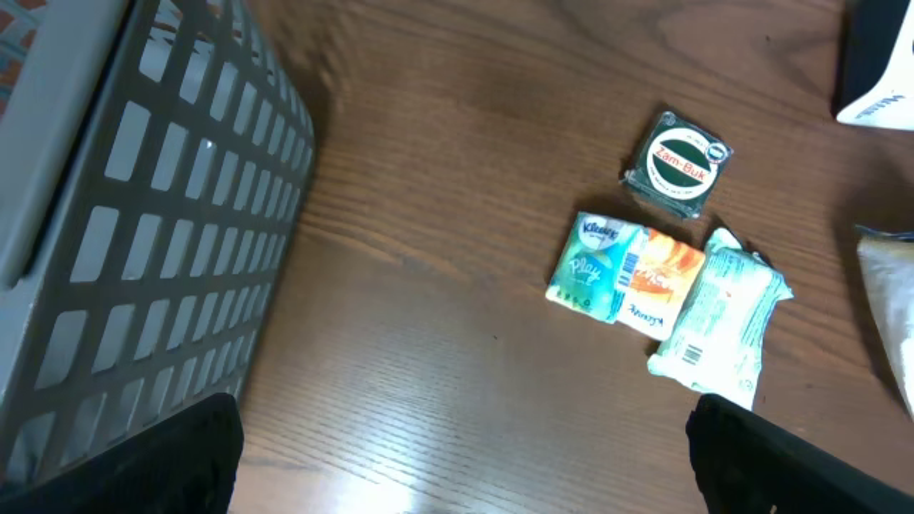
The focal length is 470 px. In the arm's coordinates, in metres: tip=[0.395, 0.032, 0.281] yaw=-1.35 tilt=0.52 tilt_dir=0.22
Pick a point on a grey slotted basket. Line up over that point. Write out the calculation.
Grey slotted basket: pixel (132, 309)
Where the gripper would land: (458, 321)
Gap right in the image ≈ -0.132 m
Gap up in the image ≈ 0.017 m
Image right, in the arm's axes = (cos(yaw), sin(yaw)) = (cos(-1.35), sin(-1.35)) = (0.219, -0.976)
Image up, in the arm's axes = (-sin(yaw), cos(yaw)) = (0.976, 0.219)
Move = gap right · image right + gap up · image up = -0.132 · (0.219, -0.976) + 0.017 · (0.976, 0.219) = (-0.012, 0.133) m
Goal = tip + move = (0.395, 0.032) + (-0.012, 0.133) = (0.383, 0.165) m
Length of the move = √((-0.012)² + 0.133²) = 0.134 m
Lined up before moving (within 0.02 m)? 0.134 ≥ 0.02, so no
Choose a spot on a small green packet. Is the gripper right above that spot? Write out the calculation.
Small green packet: pixel (683, 156)
Where the gripper would land: (458, 321)
Gap right in the image ≈ 0.174 m
Gap up in the image ≈ 0.130 m
Image right, in the arm's axes = (cos(yaw), sin(yaw)) = (cos(-1.35), sin(-1.35)) = (0.219, -0.976)
Image up, in the arm's axes = (-sin(yaw), cos(yaw)) = (0.976, 0.219)
Move = gap right · image right + gap up · image up = 0.174 · (0.219, -0.976) + 0.130 · (0.976, 0.219) = (0.165, -0.141) m
Goal = tip + move = (0.395, 0.032) + (0.165, -0.141) = (0.560, -0.109) m
Length of the move = √(0.165² + (-0.141)²) = 0.217 m
Lined up (within 0.02 m)? 0.217 ≥ 0.02, so no
